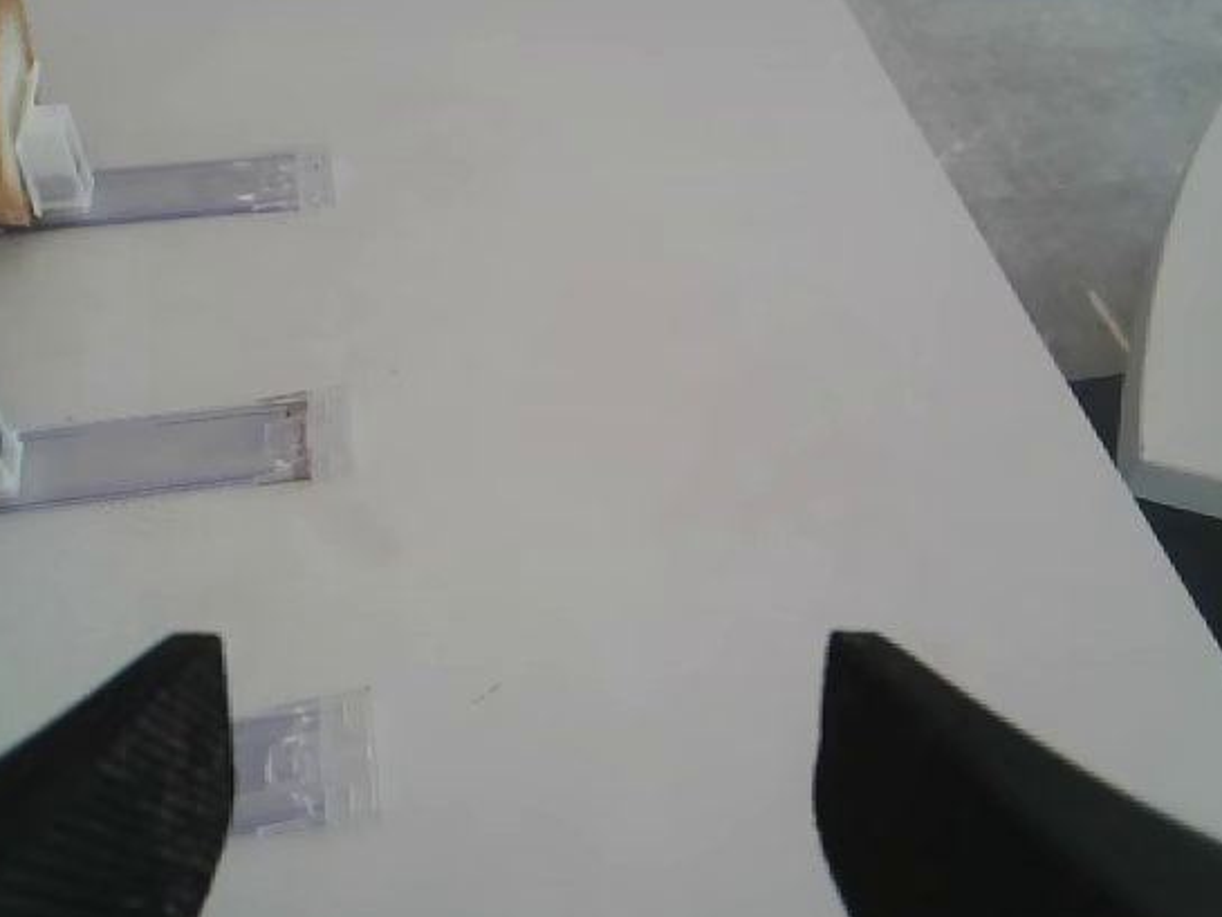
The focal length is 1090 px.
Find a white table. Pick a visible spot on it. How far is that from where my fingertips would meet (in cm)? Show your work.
Where the fingertips would meet: pixel (522, 703), depth: about 12.2 cm
White table: pixel (658, 315), depth: about 38.3 cm
Ahead = object depth - fingertip depth = 38.3 - 12.2 = 26.1 cm
Right of the fingertips: about 4.7 cm
Down from the fingertips: about -8.3 cm
Total distance = sqrt(ahead^2 + right^2 + down^2) = sqrt(26.1^2 + 4.7^2 + (-8.3)^2) = 27.8 cm
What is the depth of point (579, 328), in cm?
37.7
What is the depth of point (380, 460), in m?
0.338
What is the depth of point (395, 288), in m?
0.382
